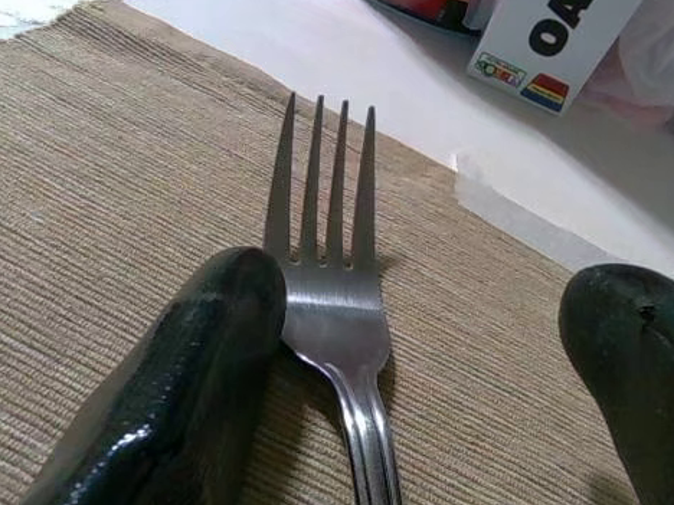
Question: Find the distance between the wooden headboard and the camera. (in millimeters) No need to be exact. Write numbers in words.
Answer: Can't see any wooden headboard.

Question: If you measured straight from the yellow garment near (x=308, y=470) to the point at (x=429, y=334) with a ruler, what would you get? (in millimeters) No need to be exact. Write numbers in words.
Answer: Not visible.

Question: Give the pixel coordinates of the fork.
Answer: (x=336, y=330)

